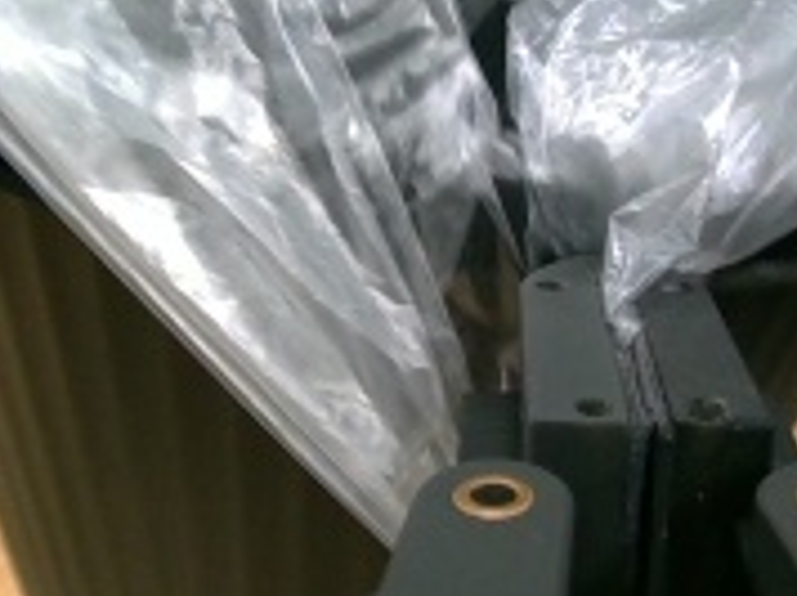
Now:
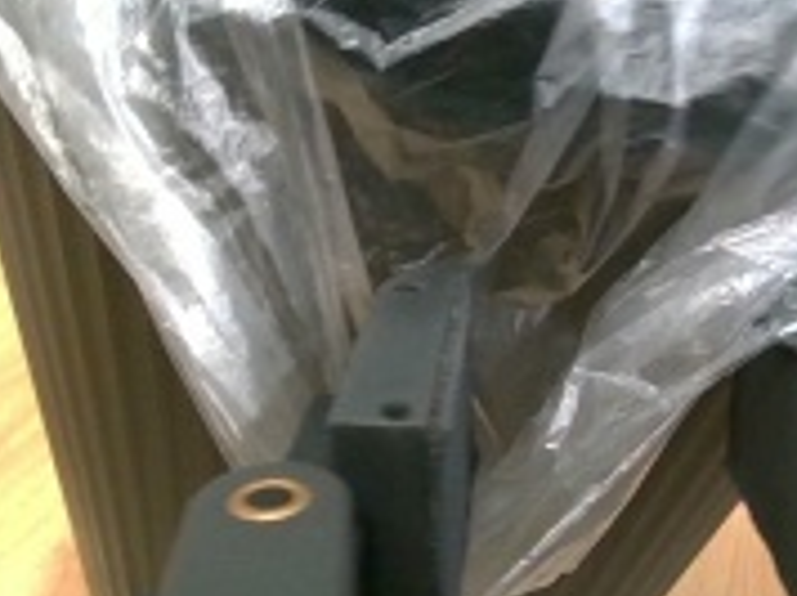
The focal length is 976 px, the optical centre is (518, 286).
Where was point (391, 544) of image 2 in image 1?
on the gripper
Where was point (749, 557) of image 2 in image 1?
out of view
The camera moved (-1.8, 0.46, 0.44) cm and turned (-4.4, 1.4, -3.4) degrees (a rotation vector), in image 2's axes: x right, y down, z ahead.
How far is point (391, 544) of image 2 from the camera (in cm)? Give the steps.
Same point in image 1: it moves with the camera, so can't triangulate
Depth ≈ 7.6 cm
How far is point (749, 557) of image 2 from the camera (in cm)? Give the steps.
Same point in image 1: out of view, so can't triangulate
Depth ≈ 38.5 cm
